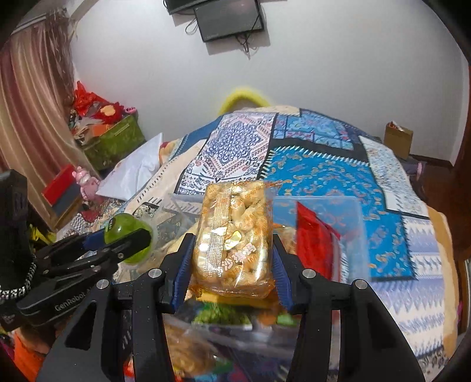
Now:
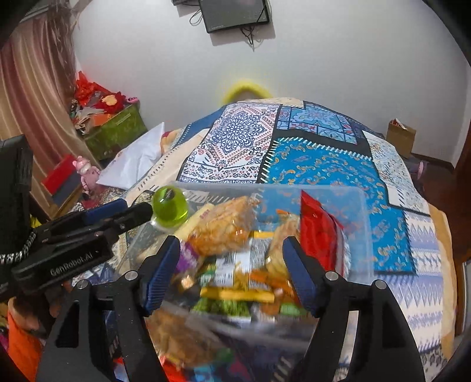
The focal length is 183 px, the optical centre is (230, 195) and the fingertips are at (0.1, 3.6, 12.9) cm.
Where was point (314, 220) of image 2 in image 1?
[310, 231]
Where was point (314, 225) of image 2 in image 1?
[310, 236]
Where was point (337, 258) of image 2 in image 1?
[333, 267]
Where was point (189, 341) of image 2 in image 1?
[189, 352]
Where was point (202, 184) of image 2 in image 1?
[200, 195]
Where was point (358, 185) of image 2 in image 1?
[356, 192]
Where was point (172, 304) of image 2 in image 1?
[172, 316]
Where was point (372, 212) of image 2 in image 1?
[369, 218]
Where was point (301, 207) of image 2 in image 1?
[297, 218]
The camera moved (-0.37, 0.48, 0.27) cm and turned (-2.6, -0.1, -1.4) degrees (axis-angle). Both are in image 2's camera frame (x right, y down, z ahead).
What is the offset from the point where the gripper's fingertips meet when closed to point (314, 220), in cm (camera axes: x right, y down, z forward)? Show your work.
Match in image 1: (310, 231)
Lens distortion: small
Corrected for the turn = (310, 231) rotated by (2.6, 0.1, 1.4) degrees = (309, 224)
Shift in x = 309 - 314 = -5 px, too small to triangulate
Depth by eye ≈ 15.8 cm
Right of the camera ≈ 7.9 cm
Down from the camera ≈ 2.4 cm
From the fingertips = (right, down, depth) - fingertips = (7.9, 2.4, 15.8) - (0.1, 3.6, 12.9) = (7.8, -1.2, 2.9) cm
Is that point where the fingertips would close? no
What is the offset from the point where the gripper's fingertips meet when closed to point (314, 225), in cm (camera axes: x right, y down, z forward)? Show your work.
Match in image 1: (310, 236)
Lens distortion: small
Corrected for the turn = (310, 236) rotated by (2.6, 0.1, 1.4) degrees = (309, 229)
Shift in x = 309 - 314 = -5 px, too small to triangulate
Depth by eye ≈ 15.4 cm
Right of the camera ≈ 7.8 cm
Down from the camera ≈ 2.8 cm
From the fingertips = (right, down, depth) - fingertips = (7.8, 2.8, 15.4) - (0.1, 3.6, 12.9) = (7.7, -0.8, 2.5) cm
Is that point where the fingertips would close? no
